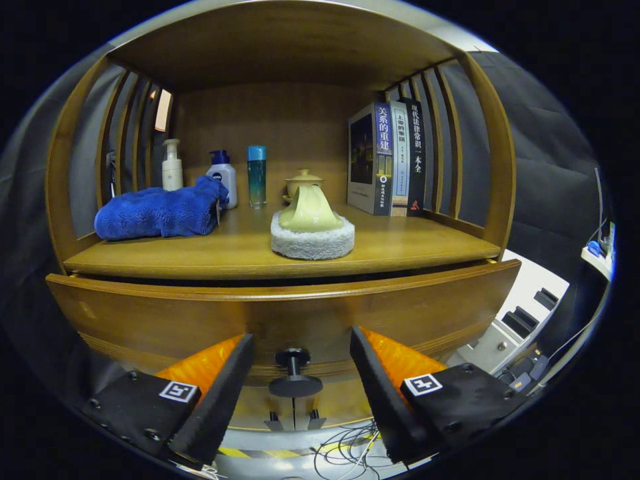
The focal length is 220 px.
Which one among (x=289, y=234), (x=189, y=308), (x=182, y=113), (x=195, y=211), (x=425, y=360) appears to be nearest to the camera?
(x=425, y=360)

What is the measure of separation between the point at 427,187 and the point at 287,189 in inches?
11.65

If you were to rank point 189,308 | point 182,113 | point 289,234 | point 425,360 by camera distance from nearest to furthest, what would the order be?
1. point 425,360
2. point 189,308
3. point 289,234
4. point 182,113

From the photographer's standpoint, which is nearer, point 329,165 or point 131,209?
point 131,209

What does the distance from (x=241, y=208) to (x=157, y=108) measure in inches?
13.39

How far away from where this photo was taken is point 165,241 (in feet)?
0.682

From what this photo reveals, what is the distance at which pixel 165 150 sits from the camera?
0.340 metres

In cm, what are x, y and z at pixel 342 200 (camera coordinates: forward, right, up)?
(53.5, 5.7, 11.3)

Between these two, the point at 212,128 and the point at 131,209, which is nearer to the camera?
the point at 131,209

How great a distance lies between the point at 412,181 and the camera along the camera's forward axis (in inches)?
14.33

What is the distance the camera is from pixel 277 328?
12.7cm

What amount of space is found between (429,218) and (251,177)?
0.356 meters

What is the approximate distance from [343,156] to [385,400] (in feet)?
1.752

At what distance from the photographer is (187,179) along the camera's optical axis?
0.437 meters

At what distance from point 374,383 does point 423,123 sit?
1.480 feet

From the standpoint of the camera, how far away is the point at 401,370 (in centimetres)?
8.4

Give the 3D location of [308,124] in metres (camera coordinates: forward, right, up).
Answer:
(0.453, -0.020, 0.317)

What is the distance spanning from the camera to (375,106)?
1.023ft

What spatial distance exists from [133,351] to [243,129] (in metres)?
0.519

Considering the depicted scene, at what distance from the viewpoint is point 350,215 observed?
36.7 centimetres

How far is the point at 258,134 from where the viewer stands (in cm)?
43.9

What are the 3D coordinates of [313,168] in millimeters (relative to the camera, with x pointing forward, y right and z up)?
(494, -13, 196)

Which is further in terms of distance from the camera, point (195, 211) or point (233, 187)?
point (233, 187)
